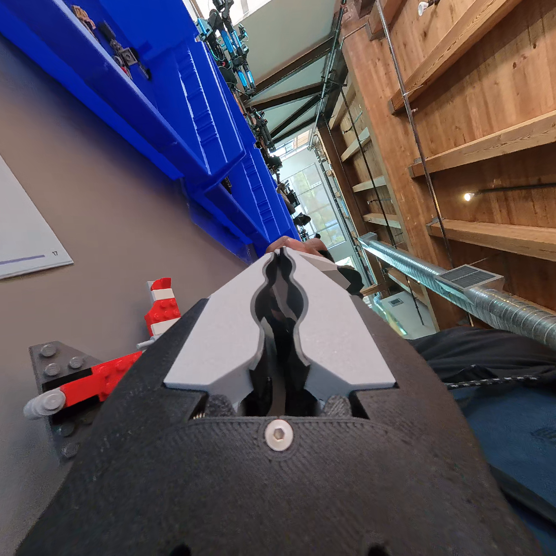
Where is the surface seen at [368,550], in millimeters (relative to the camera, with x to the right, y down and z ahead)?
(14, 44, 37)

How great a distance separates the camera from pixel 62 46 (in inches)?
6.40

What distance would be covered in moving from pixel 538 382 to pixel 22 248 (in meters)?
0.46

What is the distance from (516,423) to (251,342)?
313 millimetres

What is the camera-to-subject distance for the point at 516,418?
0.770 feet

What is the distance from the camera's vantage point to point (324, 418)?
0.06 meters

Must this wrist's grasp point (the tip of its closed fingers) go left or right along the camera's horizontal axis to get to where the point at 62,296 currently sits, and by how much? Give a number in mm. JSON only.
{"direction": "left", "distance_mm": 120}

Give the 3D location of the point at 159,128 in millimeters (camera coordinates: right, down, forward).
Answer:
(-117, -148, 231)

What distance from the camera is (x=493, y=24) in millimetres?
2326

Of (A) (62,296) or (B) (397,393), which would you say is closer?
(B) (397,393)

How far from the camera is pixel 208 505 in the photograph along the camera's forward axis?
41 millimetres

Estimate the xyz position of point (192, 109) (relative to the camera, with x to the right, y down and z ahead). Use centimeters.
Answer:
(-12.5, -24.6, 34.0)

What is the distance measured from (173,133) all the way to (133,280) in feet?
0.54

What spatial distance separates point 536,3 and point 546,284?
2.97 metres

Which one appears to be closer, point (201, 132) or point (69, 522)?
point (69, 522)

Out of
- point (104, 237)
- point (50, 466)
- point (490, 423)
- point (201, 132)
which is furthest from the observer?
point (201, 132)

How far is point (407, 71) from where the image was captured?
3817 mm

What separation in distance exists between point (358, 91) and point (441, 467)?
5744 mm

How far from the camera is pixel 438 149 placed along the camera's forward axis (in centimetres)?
393.1

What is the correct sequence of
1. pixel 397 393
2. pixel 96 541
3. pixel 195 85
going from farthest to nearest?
1. pixel 195 85
2. pixel 397 393
3. pixel 96 541

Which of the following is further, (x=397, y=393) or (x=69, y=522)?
(x=397, y=393)

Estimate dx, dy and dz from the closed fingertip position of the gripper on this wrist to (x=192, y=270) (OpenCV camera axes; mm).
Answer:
(-99, 7, 118)

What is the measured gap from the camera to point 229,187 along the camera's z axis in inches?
20.08

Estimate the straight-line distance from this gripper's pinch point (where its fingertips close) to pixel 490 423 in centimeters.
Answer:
28.8

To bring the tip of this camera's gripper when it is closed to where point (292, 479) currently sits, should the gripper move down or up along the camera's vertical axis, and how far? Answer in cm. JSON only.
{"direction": "down", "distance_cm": 5.4}

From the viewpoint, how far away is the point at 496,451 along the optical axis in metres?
0.21

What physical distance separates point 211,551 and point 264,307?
0.253ft
